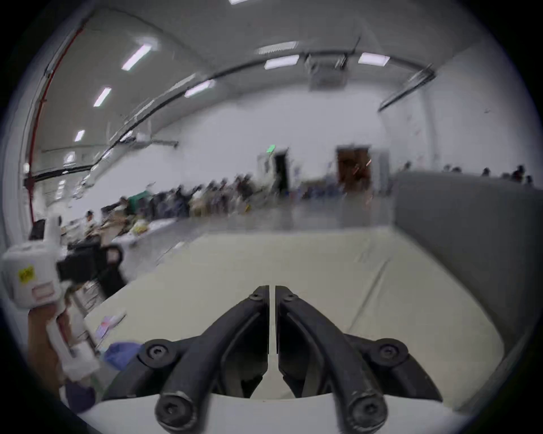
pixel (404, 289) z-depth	0.5 meters
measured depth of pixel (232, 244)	1.5 meters
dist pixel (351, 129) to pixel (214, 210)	6.7 meters
